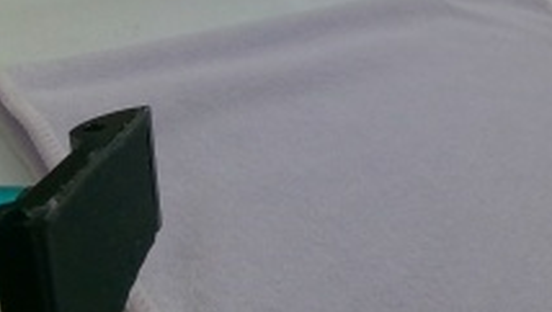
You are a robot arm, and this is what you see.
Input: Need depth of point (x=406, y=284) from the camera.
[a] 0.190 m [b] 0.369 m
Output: a
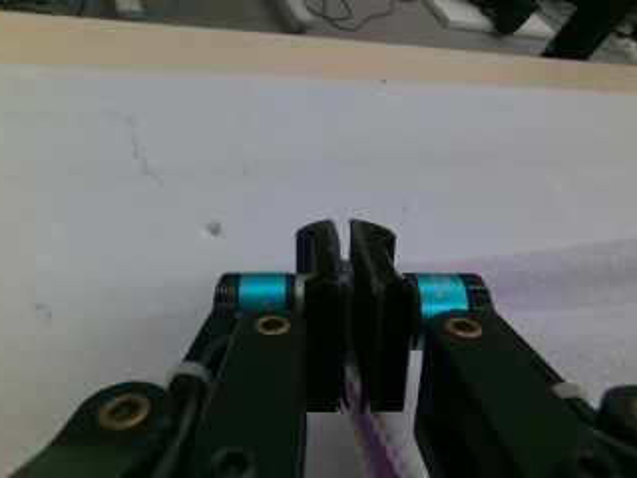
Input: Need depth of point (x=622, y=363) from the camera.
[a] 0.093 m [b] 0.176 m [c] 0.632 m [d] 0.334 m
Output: b
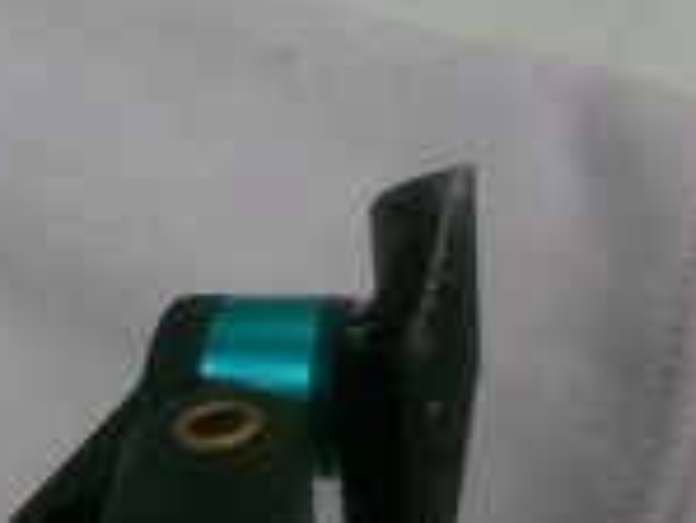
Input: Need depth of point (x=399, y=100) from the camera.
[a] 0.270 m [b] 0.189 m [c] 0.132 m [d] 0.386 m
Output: b
